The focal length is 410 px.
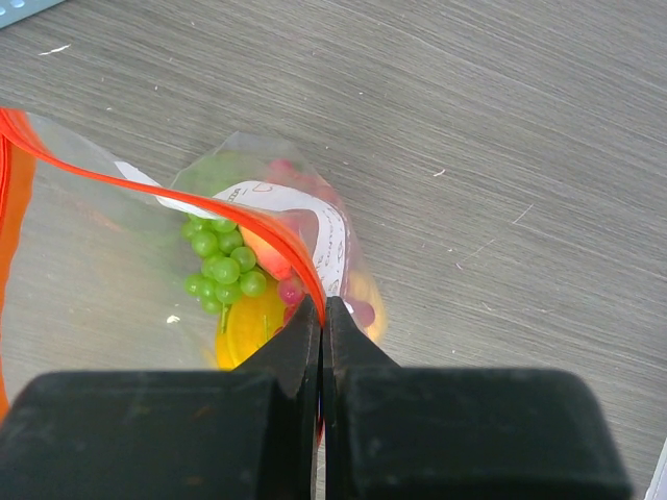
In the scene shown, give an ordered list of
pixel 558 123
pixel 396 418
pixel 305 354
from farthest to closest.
pixel 558 123 → pixel 305 354 → pixel 396 418

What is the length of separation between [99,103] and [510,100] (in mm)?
367

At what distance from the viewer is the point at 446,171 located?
381 millimetres

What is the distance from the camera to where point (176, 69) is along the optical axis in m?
0.345

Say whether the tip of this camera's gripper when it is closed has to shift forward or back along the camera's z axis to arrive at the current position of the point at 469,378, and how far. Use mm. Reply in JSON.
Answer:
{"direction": "back", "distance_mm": 115}

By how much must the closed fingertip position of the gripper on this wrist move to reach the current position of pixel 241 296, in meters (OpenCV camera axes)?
(-0.064, 0.014, 0.164)

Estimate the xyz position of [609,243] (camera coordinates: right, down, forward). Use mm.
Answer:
(283, -12, 408)

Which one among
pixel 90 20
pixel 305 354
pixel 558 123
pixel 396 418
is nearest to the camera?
pixel 396 418

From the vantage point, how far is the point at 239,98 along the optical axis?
35.3cm

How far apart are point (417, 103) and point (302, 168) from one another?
0.122 meters

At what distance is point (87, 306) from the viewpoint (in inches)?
13.58

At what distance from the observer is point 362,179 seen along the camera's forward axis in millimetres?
371

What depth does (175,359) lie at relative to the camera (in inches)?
14.06

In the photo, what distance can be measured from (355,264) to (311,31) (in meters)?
0.210

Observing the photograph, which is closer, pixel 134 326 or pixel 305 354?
pixel 305 354

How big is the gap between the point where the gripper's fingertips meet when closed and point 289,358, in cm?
6.2

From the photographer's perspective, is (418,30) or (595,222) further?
(595,222)

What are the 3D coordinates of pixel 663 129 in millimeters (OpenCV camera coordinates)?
(339, -126, 409)

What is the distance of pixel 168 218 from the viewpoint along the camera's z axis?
1.149ft

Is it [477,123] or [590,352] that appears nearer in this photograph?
[477,123]

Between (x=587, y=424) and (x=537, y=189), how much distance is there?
1.355ft

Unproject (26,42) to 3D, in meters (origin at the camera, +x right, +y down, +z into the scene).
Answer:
(-0.244, -0.172, 0.329)

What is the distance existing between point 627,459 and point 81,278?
22.13 inches

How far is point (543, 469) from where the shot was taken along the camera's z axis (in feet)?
0.098

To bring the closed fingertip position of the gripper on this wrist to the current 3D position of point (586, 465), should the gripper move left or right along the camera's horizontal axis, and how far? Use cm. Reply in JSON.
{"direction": "right", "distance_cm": 2.1}

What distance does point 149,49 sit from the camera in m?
0.341

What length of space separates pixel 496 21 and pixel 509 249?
21.5 centimetres
